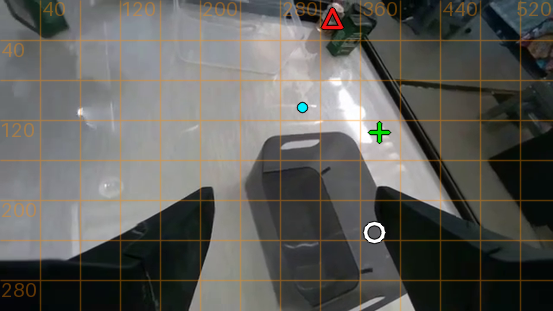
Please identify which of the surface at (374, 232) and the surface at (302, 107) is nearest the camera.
The surface at (374, 232).

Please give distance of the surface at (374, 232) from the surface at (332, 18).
About 45.7 centimeters.

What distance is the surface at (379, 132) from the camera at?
About 53.8 centimeters.

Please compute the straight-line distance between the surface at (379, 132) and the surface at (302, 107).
About 16.8 centimeters.

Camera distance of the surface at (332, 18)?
About 58.8 centimeters.

